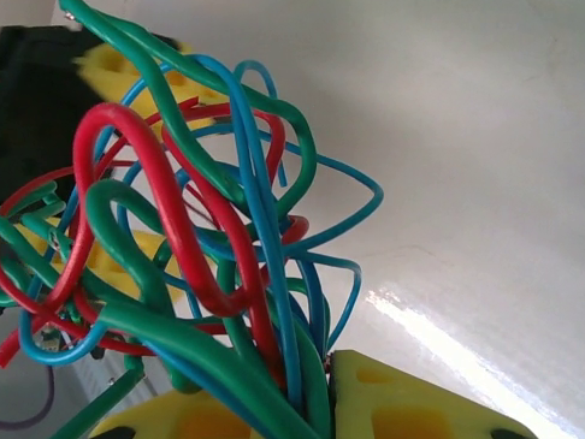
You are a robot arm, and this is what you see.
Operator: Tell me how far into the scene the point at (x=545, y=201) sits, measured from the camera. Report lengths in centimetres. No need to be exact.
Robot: 17 centimeters.
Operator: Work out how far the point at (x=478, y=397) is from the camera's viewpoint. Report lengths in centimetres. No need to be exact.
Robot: 19 centimeters.
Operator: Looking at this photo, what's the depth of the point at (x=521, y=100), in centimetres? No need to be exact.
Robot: 18 centimeters.
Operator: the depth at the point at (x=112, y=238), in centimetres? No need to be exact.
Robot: 7 centimeters.
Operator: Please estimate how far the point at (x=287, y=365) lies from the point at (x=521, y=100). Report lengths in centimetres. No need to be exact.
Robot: 16 centimeters.
